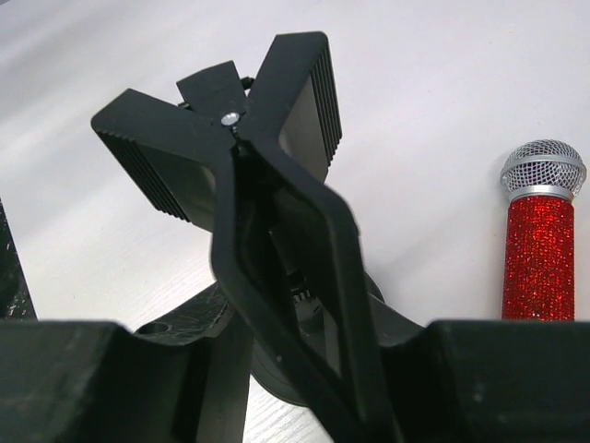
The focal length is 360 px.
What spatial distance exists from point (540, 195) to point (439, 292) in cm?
9.4

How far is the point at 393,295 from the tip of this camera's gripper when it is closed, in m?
0.143

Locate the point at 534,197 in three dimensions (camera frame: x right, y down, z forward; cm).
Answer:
(16.0, -1.5, 24.0)

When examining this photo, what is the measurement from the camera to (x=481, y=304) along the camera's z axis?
0.254 meters

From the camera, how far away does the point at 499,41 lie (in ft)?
1.130

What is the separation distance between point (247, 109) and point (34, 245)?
356 mm

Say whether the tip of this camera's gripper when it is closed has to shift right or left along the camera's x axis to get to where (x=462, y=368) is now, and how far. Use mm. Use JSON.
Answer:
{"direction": "right", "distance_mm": 17}

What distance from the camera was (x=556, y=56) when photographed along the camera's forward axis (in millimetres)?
326

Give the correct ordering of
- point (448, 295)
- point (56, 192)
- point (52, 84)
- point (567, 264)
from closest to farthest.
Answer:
point (567, 264) < point (448, 295) < point (56, 192) < point (52, 84)

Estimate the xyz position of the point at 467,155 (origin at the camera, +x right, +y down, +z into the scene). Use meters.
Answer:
(0.144, -0.055, 0.302)

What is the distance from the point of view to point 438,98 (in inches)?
12.98

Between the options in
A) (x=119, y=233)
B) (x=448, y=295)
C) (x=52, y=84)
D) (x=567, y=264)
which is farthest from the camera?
(x=52, y=84)

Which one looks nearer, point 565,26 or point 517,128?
point 517,128

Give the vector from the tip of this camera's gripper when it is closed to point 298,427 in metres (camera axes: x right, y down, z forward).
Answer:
(0.004, 0.122, 0.094)

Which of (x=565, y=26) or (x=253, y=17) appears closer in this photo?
(x=565, y=26)

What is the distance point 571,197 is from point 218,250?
264 millimetres

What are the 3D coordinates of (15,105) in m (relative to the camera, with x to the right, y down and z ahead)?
(-0.336, -0.137, 0.426)

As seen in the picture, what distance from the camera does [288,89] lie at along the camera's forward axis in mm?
85

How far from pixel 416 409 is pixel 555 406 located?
0.013 meters

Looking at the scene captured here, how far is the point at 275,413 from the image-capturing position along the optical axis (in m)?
0.249

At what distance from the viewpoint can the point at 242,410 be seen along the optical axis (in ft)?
0.302

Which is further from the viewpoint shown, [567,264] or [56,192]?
[56,192]

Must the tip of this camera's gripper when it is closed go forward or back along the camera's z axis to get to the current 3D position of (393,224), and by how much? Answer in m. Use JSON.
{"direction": "forward", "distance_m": 0.139}

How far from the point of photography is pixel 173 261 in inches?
12.15

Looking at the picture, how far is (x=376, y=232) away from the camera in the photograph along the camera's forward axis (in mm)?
288

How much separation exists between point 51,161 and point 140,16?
0.220m

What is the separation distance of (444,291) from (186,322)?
227 mm
